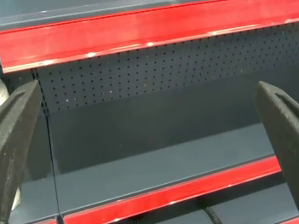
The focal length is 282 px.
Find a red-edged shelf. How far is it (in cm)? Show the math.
Pixel: (198, 8)
Edge pixels: (196, 1), (201, 38)
Size in pixels = √((201 - 196)² + (38 - 1)²) = 37 px
True size ≈ 3.9 cm
Depth = focal length × true size / size in pixels = 282 × 3.9 / 37 = 29.7 cm
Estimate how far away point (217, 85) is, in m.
0.834
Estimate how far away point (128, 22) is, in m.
0.291
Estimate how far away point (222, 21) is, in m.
0.319
